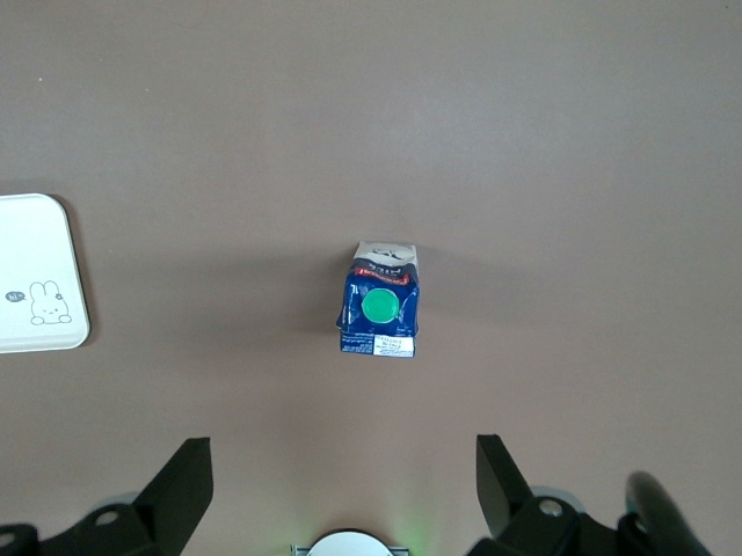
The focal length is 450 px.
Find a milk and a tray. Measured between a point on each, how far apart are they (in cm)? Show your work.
Milk: pixel (379, 306), depth ≈ 41.1 cm
Tray: pixel (29, 243), depth ≈ 61.5 cm
Difference across the image ≈ 48.8 cm
Depth difference = 61.5 - 41.1 = 20.4 cm
Total distance = √(difference across the image² + depth difference²) = √(48.8² + 20.4²) = 52.9 cm
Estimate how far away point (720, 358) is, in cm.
62.7
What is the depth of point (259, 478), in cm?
68.8
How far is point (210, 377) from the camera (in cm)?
65.5
